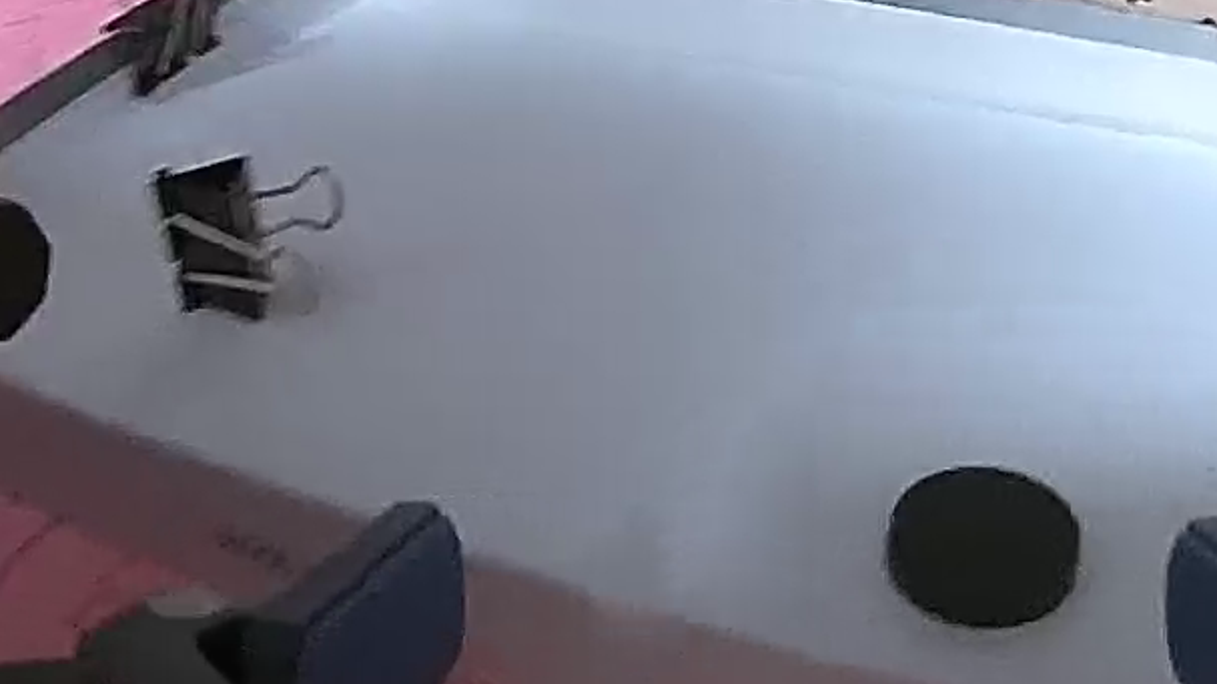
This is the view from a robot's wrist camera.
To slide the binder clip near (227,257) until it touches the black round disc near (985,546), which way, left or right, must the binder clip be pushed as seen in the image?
right
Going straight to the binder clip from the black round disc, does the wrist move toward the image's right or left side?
left
